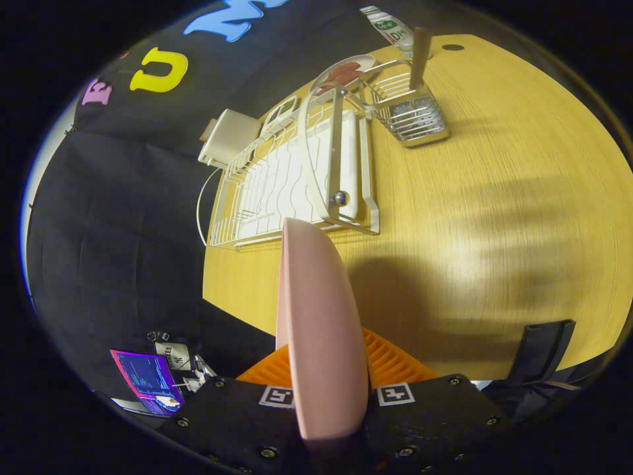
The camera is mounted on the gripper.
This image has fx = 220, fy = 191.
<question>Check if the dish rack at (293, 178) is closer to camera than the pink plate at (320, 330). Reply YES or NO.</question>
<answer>NO.</answer>
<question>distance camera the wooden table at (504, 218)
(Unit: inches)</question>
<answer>5.7 in.</answer>
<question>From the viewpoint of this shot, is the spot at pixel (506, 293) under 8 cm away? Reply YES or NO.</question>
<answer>NO.</answer>
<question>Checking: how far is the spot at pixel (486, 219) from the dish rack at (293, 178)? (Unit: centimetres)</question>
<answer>33.7 cm.</answer>
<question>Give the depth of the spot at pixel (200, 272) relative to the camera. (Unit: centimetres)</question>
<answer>107.6 cm.</answer>
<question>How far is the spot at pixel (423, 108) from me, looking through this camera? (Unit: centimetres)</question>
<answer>17.0 cm.</answer>
